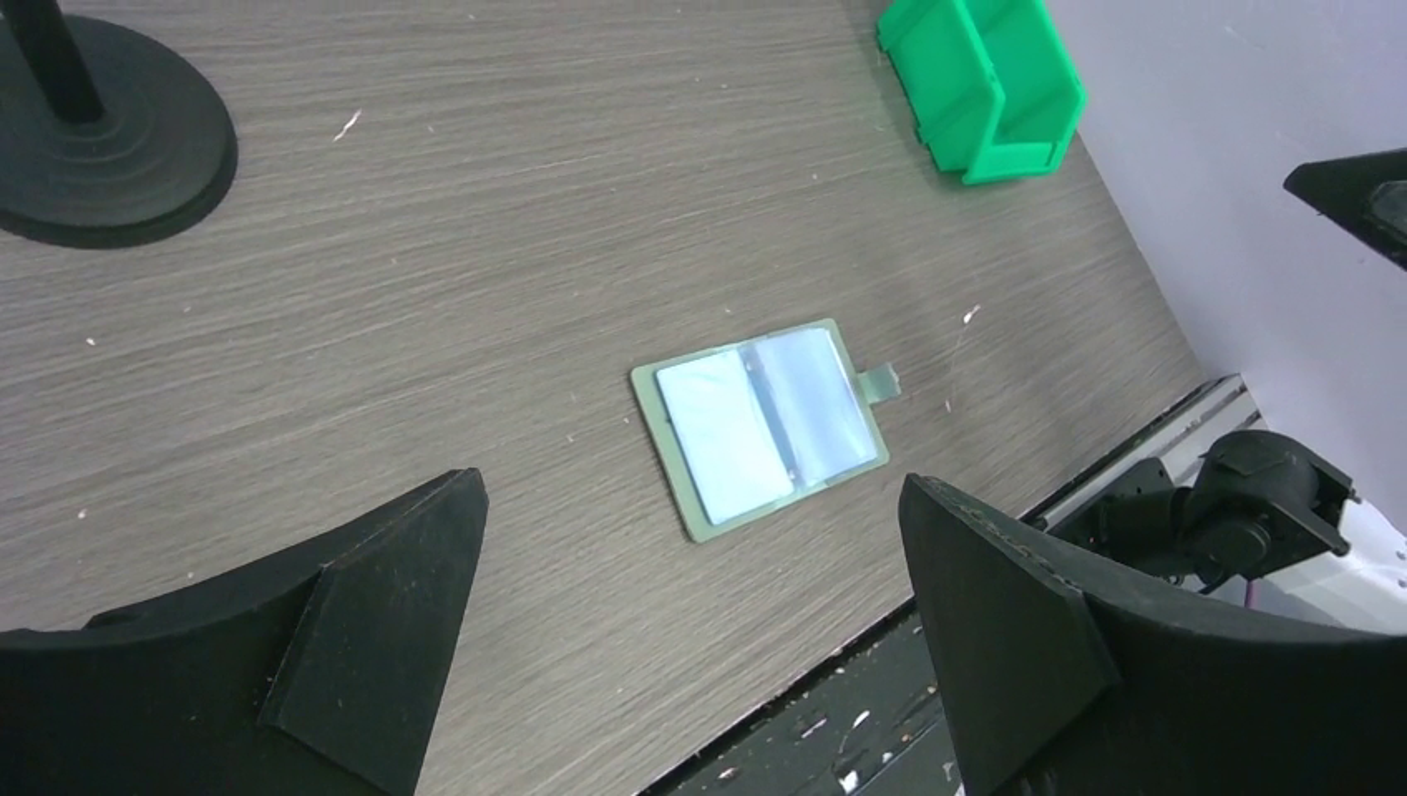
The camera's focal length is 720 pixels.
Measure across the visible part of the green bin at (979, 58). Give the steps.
Real size ≈ 13.8 cm
Edges: (915, 111), (1063, 47)
Size in pixels = √((1063 - 915)² + (111 - 47)²) = 161 px
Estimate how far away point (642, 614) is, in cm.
37.4
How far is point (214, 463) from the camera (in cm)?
30.5
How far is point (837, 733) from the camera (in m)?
0.40
